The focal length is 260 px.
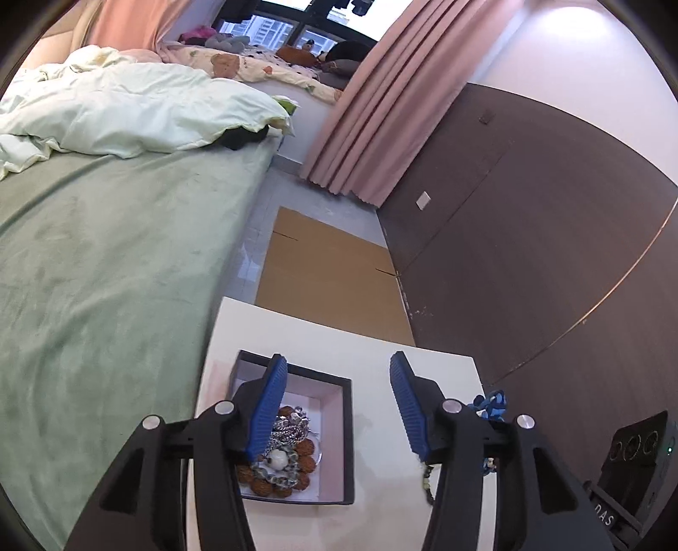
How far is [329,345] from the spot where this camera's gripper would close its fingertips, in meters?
0.195

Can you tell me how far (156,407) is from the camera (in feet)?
0.575

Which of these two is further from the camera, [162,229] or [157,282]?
[162,229]

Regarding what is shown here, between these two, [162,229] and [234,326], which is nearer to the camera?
[234,326]

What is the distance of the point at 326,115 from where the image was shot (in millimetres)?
1333

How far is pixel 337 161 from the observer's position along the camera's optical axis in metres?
1.448

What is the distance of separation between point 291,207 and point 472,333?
3.574ft

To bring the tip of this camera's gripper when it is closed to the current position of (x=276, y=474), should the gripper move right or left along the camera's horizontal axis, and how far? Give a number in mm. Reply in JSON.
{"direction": "left", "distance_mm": 51}

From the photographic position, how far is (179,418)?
0.186m

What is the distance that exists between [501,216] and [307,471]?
1.032 meters

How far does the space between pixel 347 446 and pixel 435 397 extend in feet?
0.461

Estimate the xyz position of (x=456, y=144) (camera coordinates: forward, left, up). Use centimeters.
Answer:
(117.0, -65.1, 80.8)

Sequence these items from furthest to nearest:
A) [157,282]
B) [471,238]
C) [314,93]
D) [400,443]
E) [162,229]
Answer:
[314,93] → [471,238] → [162,229] → [400,443] → [157,282]

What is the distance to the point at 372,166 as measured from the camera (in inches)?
59.82

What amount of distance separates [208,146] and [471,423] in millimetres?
686

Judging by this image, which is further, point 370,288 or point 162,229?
point 370,288

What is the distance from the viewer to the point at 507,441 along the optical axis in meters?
0.063

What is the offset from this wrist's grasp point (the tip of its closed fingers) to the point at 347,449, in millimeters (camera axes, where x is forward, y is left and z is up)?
(59, -7, -98)

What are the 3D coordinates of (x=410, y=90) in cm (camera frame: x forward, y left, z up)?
(111.0, -40.7, 112.9)

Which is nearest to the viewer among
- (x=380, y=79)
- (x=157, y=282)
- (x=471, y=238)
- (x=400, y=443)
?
(x=157, y=282)

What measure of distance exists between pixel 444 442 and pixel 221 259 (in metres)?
0.352

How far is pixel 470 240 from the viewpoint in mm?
975

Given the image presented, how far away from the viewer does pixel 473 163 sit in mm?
1032

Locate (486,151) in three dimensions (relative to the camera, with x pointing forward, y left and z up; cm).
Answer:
(96.0, -69.8, 65.7)

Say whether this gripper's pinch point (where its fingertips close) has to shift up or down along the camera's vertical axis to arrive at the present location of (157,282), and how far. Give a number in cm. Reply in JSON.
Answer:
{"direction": "up", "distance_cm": 4.4}

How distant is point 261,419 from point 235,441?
0.014 meters

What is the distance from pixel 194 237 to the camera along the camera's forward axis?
32.4 centimetres
